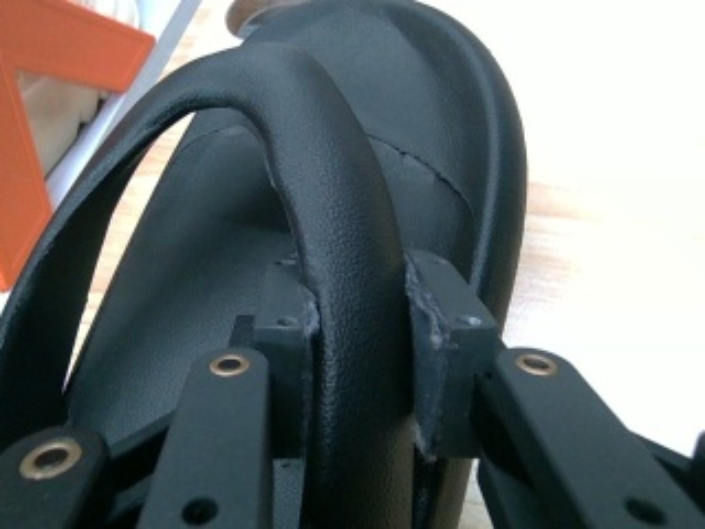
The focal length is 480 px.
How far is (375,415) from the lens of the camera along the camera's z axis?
0.08m

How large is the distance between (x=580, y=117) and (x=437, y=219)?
0.10 meters

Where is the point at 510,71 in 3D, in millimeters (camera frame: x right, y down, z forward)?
(66, -81, 206)

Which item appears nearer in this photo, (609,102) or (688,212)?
(688,212)

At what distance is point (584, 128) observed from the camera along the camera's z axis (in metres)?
0.19

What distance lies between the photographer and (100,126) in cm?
21.9

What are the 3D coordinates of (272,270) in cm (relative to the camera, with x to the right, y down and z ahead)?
(-1.6, 0.1, 9.1)

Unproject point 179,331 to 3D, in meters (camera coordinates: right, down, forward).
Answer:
(-0.054, 0.021, 0.147)

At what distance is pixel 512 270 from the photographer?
0.12 meters

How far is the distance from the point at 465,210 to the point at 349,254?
0.176 feet

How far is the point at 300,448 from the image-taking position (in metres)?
0.08

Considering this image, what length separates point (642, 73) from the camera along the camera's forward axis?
0.637 feet

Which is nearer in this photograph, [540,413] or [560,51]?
[540,413]

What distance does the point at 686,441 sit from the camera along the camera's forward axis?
136 mm

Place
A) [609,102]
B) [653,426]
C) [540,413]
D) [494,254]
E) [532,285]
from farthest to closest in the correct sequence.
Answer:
1. [609,102]
2. [532,285]
3. [653,426]
4. [494,254]
5. [540,413]

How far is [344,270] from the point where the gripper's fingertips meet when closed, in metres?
0.03

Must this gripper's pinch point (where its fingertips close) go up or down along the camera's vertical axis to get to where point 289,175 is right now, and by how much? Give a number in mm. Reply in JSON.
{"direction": "up", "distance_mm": 23}

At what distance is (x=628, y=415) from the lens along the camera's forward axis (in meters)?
0.14

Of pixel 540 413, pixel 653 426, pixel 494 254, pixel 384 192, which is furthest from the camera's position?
pixel 653 426

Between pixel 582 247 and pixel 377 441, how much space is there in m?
0.12

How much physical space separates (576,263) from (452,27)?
0.289ft

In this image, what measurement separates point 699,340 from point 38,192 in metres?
0.24

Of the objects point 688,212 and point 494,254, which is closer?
point 494,254

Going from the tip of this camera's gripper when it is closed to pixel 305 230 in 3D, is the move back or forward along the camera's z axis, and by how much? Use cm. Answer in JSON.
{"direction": "back", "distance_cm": 2.8}

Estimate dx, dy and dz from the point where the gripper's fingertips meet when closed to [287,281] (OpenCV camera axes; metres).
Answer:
(-0.012, -0.003, -0.026)

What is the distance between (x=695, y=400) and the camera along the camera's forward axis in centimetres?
14.0

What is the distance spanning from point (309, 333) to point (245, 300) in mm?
67
